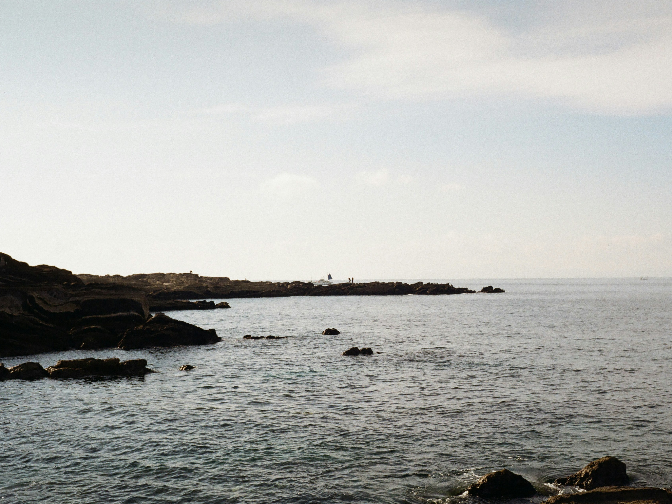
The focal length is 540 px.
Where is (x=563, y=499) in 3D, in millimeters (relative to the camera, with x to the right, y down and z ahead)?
(6205, 6755, 14526)

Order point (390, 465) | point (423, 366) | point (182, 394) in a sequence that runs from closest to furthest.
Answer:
point (390, 465) → point (182, 394) → point (423, 366)

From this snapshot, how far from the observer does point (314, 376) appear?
37359 mm

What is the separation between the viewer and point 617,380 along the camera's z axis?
34210 mm

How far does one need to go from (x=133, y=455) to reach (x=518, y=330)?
55.6 metres

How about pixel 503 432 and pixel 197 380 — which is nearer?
pixel 503 432

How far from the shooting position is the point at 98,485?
1765 cm

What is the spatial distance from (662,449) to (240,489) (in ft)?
52.7

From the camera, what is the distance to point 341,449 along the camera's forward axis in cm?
2109

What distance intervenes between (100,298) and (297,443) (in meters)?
43.4

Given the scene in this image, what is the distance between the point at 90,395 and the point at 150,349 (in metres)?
22.0

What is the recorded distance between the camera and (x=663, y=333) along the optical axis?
61593 mm

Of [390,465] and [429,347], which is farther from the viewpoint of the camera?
[429,347]

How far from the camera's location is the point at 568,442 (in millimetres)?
21441

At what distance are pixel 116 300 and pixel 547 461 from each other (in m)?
50.6

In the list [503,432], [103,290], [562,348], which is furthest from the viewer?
[103,290]

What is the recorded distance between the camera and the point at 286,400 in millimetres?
29998

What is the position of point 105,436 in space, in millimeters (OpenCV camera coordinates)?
(-9768, 7825, 23094)

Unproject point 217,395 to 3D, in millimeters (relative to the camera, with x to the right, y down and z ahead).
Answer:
(-6841, 8293, 31210)

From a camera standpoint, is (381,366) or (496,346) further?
(496,346)

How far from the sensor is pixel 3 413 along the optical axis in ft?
87.2

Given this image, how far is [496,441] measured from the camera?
71.6 feet

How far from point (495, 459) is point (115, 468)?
1364cm
